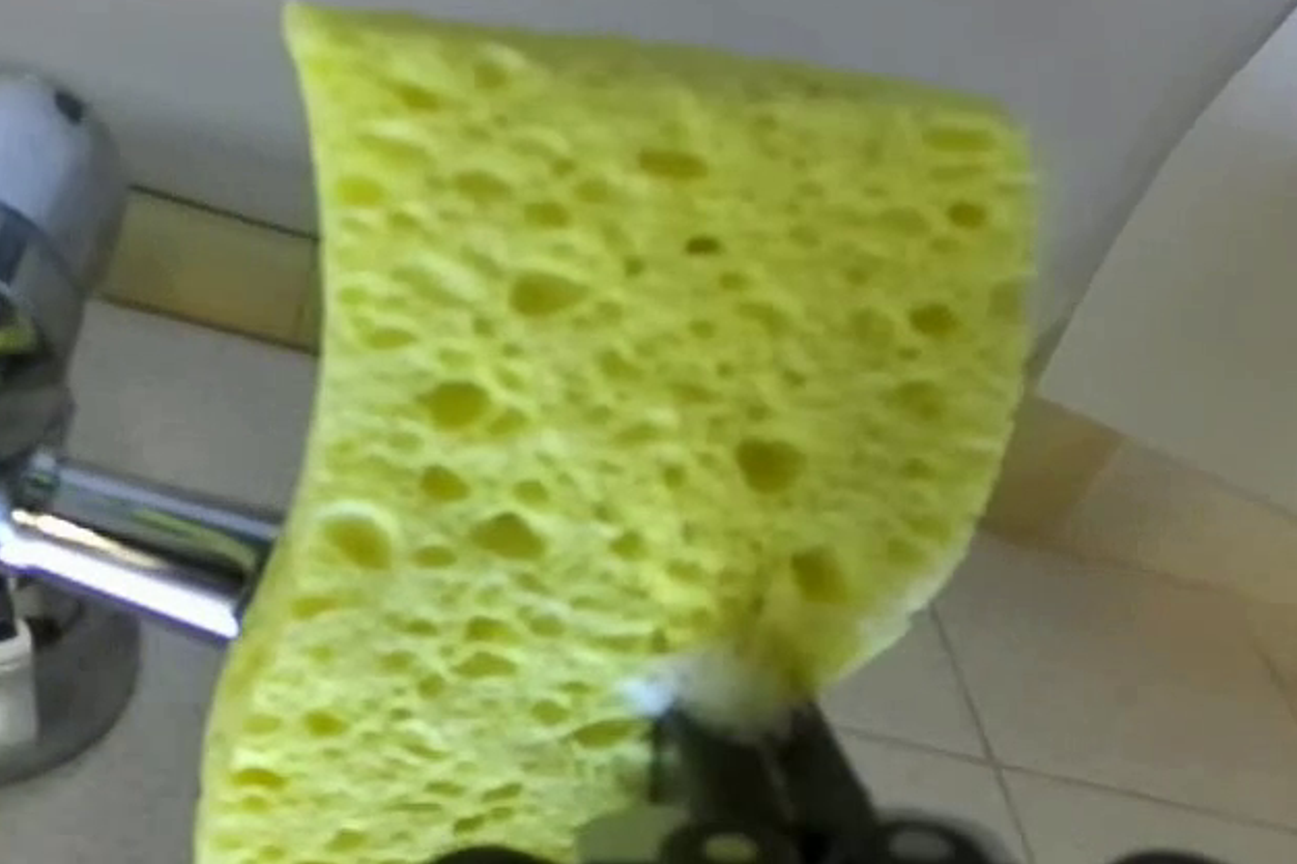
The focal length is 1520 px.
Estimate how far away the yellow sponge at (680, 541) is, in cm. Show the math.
True size ≈ 6.2 cm
Endpoints: (295, 499), (952, 572)
Apparent size = √((952 - 295)² + (572 - 499)²) = 661 px
Distance from the camera = focal length · true size / apparent size = 1520 · 6.2 / 661 = 14.3 cm
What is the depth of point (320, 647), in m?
0.143
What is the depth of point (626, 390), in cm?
13.6
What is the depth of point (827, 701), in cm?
33.6
